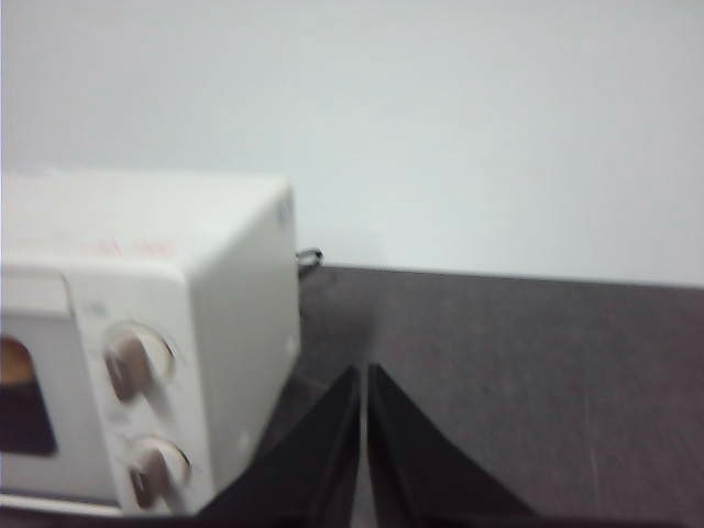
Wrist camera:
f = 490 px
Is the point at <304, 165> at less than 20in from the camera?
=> no
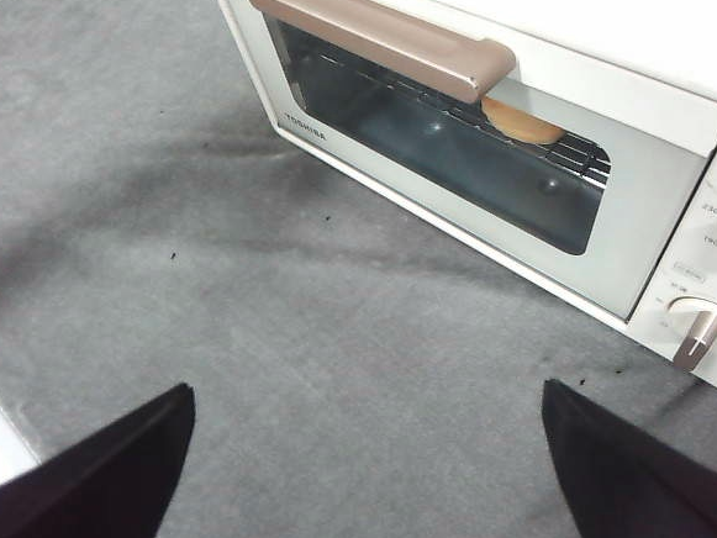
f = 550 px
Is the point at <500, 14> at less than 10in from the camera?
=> yes
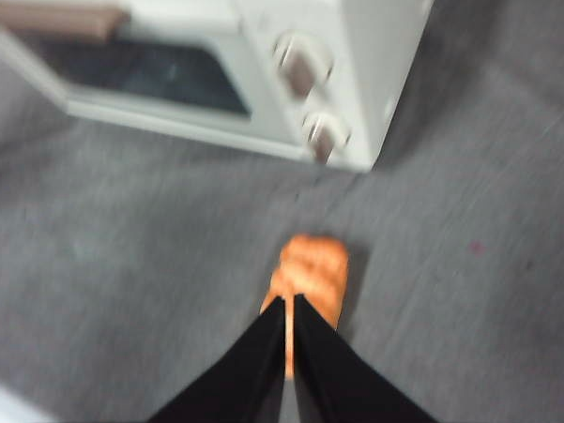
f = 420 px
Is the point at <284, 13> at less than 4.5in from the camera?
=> no
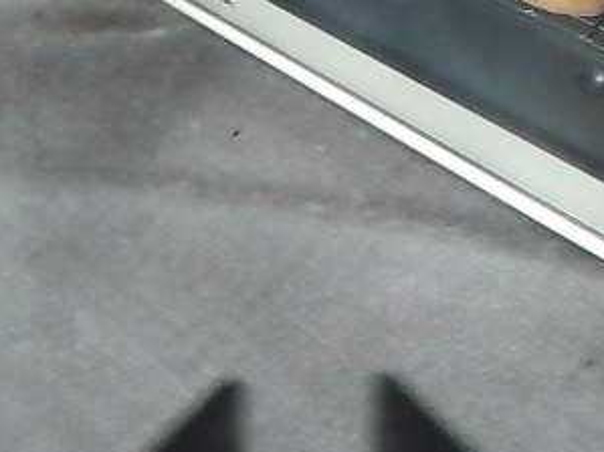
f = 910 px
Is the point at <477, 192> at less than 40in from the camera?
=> yes
